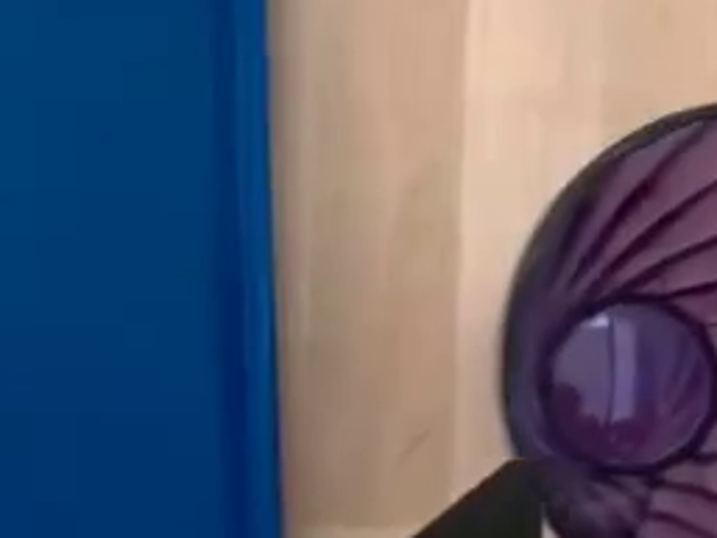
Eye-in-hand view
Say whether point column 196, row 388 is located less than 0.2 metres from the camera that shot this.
No.
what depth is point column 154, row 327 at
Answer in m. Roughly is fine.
0.30 metres.
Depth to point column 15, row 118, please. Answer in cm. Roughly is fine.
32 centimetres.
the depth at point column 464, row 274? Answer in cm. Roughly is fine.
29 centimetres.
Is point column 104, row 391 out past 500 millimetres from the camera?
No.
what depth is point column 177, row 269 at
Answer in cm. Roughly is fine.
31 centimetres.
